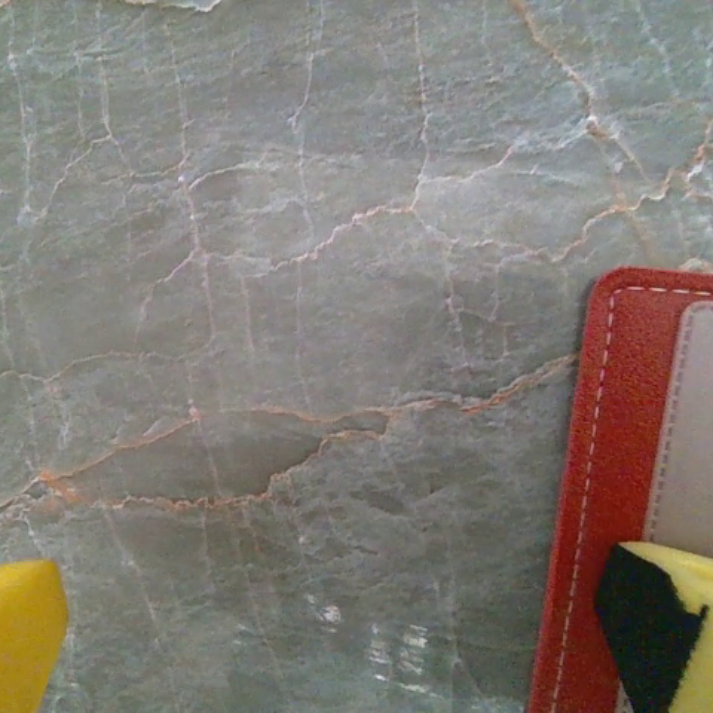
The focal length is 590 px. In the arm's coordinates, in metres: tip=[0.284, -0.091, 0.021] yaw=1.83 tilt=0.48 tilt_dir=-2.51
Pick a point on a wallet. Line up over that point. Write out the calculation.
Wallet: pixel (687, 446)
Spot straight below the gripper: (346, 547)
Error right in the picture ≈ 0.055 m
Error up in the picture ≈ 0.021 m
Picture right, in the arm's axes = (cos(yaw), sin(yaw)) = (cos(1.83), sin(1.83)) = (-0.256, 0.967)
Picture up, in the arm's axes = (-sin(yaw), cos(yaw)) = (-0.967, -0.256)
Move = error right × picture right + error up × picture up = 0.055 × (-0.256, 0.967) + 0.021 × (-0.967, -0.256) = (-0.034, 0.048) m
Goal = tip + move = (0.284, -0.091) + (-0.034, 0.048) = (0.250, -0.043) m
Distance to move = √((-0.034)² + 0.048²) = 0.059 m
Lined up before the move (within 0.02 m)? 0.059 ≥ 0.02, so no
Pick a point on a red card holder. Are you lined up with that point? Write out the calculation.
Red card holder: pixel (637, 308)
Spot straight below the gripper: (346, 547)
Error right in the picture ≈ 0.048 m
Error up in the picture ≈ 0.042 m
Picture right, in the arm's axes = (cos(yaw), sin(yaw)) = (cos(1.83), sin(1.83)) = (-0.256, 0.967)
Picture up, in the arm's axes = (-sin(yaw), cos(yaw)) = (-0.967, -0.256)
Move = error right × picture right + error up × picture up = 0.048 × (-0.256, 0.967) + 0.042 × (-0.967, -0.256) = (-0.053, 0.036) m
Goal = tip + move = (0.284, -0.091) + (-0.053, 0.036) = (0.231, -0.055) m
Distance to move = √((-0.053)² + 0.036²) = 0.064 m
Lined up (within 0.02 m)? 0.064 ≥ 0.02, so no
